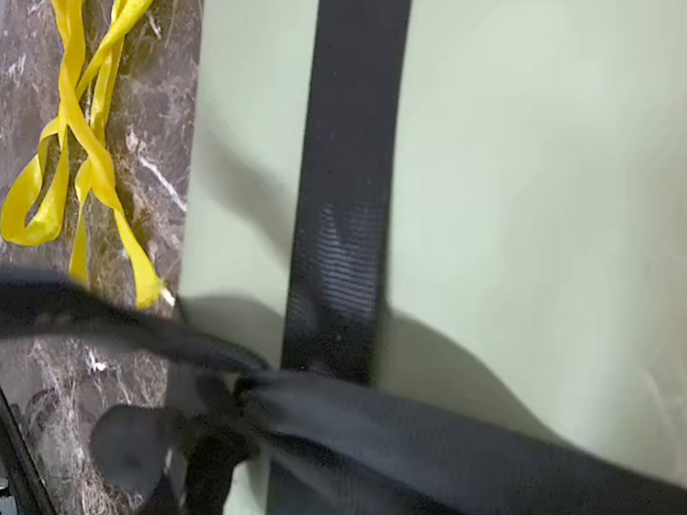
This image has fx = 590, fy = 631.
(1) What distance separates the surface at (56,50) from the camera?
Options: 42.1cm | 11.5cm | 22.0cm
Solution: 42.1cm
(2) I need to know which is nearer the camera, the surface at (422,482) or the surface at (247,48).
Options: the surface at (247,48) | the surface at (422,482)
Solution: the surface at (422,482)
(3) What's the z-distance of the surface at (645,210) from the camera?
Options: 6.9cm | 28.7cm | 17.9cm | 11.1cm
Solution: 6.9cm
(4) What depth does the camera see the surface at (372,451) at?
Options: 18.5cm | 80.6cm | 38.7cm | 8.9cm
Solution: 8.9cm
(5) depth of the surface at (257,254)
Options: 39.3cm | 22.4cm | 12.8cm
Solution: 12.8cm
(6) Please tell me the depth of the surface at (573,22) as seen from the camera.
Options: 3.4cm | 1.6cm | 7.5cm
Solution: 7.5cm
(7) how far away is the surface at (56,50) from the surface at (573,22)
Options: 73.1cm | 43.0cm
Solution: 43.0cm
